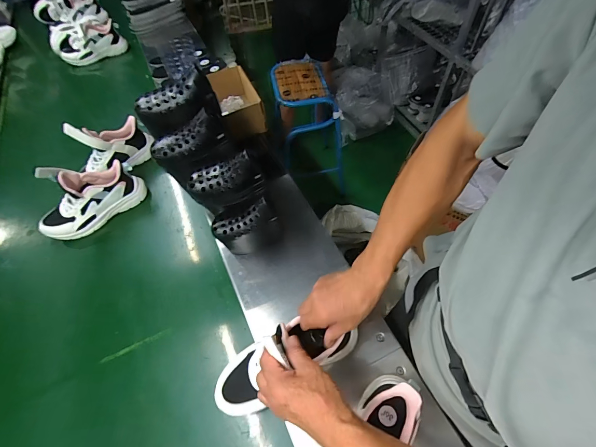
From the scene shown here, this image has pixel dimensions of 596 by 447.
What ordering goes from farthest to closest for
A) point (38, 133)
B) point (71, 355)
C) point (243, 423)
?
point (38, 133)
point (71, 355)
point (243, 423)

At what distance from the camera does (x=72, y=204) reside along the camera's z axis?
0.719 meters

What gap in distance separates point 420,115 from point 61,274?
1574 millimetres

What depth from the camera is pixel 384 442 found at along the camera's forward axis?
0.287 meters

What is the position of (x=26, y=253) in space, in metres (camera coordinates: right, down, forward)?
(-0.632, 0.071, 0.686)

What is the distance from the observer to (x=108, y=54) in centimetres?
117.4

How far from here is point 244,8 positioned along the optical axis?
1964 mm

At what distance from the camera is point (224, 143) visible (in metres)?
0.569

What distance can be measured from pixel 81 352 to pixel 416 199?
0.675 m

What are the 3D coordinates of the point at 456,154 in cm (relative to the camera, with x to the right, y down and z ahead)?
(18.6, -8.1, 34.7)

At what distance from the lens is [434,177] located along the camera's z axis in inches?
14.20

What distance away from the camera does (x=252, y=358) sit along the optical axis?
0.484 meters

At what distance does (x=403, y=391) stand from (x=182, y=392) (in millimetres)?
388

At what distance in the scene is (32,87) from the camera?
47.91 inches

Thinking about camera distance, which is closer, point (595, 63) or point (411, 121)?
point (595, 63)

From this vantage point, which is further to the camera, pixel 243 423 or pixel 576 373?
pixel 243 423

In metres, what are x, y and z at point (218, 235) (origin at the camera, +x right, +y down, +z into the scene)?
(-0.149, 0.023, 0.553)

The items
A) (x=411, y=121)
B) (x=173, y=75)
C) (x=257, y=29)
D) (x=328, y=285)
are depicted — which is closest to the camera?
(x=328, y=285)

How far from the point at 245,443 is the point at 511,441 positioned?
1.313ft

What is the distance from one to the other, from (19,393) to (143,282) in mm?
274

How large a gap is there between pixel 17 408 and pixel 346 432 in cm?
61.4

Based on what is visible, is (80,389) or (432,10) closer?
(80,389)

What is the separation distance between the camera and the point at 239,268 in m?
0.637
